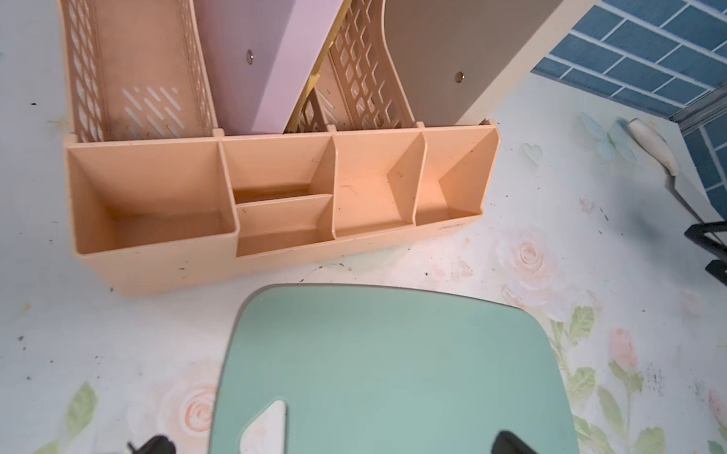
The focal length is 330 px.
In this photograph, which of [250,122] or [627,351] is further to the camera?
[627,351]

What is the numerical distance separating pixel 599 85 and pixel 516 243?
39.6 cm

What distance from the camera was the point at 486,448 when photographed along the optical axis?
30.2 centimetres

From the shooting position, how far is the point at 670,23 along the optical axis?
54.1 centimetres

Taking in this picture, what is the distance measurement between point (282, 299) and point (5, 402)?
0.189m

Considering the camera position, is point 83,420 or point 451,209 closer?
point 83,420

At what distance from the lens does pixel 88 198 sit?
190 mm

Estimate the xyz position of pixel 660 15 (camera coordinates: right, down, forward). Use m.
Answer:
(0.424, -0.284, 0.526)

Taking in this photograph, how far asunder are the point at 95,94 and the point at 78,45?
1.36 inches

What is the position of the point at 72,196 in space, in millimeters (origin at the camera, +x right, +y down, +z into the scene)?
(-157, -15, 164)

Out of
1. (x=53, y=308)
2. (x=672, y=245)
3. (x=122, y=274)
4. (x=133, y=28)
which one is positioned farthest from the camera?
(x=672, y=245)

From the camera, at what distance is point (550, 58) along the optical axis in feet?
1.837

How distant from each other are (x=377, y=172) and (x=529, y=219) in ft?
0.765

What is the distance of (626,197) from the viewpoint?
1.758 ft

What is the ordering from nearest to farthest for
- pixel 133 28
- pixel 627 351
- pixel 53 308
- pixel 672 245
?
pixel 53 308, pixel 133 28, pixel 627 351, pixel 672 245

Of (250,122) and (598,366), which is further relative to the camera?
(598,366)

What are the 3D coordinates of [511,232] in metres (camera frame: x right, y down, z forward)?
(0.176, 0.007, 0.412)

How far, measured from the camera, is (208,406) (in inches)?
9.05

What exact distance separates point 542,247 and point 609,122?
0.321 metres

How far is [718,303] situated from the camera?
1.733ft

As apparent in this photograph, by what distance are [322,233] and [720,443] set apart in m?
0.547

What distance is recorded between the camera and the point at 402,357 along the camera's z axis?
0.301 meters

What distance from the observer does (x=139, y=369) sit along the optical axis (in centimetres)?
22.1
